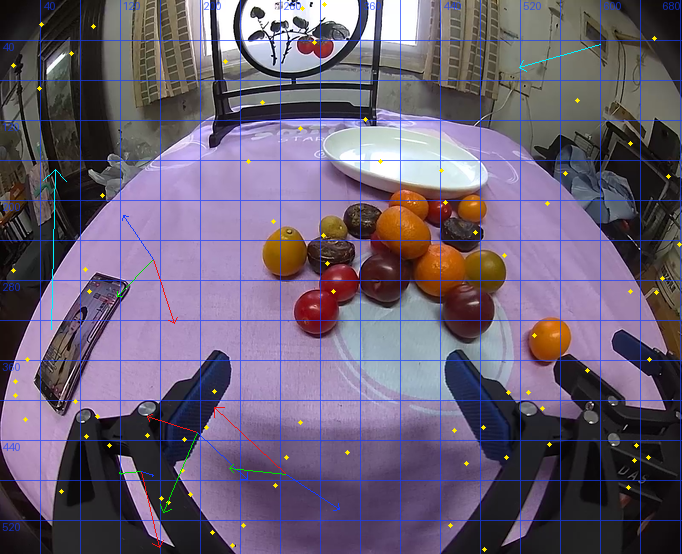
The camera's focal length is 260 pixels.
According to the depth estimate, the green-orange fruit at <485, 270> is 20 centimeters from the camera.
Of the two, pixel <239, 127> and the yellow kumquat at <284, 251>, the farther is pixel <239, 127>.
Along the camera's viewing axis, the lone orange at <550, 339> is 15 centimeters out.
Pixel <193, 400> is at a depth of 7 centimeters.
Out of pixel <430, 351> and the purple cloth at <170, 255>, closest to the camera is pixel <430, 351>.
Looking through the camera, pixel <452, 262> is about 19 centimeters away.
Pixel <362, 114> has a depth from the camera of 49 centimeters.
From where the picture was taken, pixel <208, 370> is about 9 centimeters away.
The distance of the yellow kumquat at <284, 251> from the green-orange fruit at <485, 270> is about 17 centimeters.
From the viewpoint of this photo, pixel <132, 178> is 80 centimeters away.
